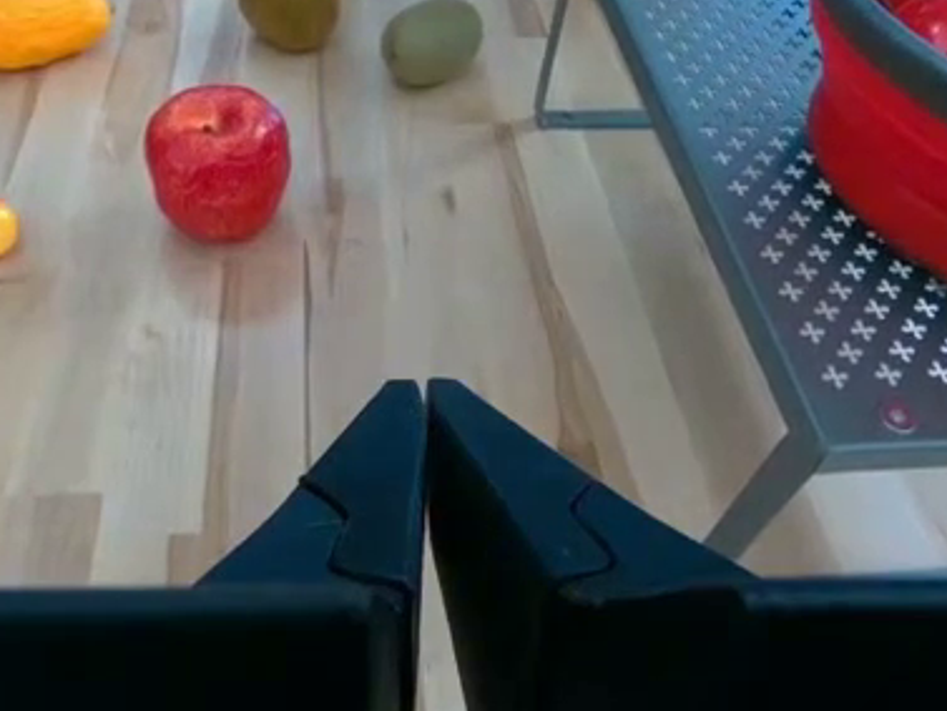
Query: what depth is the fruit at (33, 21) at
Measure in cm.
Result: It's about 52.8 cm away.
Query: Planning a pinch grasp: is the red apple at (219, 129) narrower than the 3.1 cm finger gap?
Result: no
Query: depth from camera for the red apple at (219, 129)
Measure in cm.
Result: Roughly 40.8 cm from the viewpoint.
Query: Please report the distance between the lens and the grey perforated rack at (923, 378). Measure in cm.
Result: 23.1 cm from the camera.
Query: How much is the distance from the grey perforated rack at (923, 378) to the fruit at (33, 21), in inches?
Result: Just about 20.3 in.
